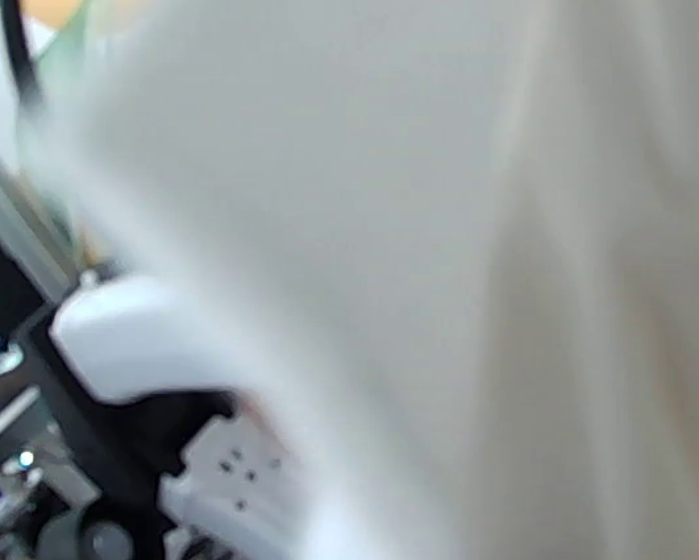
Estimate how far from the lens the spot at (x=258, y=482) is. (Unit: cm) approx. 46.3 centimeters
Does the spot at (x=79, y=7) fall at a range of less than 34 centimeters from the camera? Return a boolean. false
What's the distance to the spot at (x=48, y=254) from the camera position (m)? approx. 0.777 meters
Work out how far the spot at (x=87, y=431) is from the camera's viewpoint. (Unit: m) approx. 0.441 meters
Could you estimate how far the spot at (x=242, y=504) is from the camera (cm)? approx. 45.6 centimeters
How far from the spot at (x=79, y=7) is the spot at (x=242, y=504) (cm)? approx. 46.5 centimeters
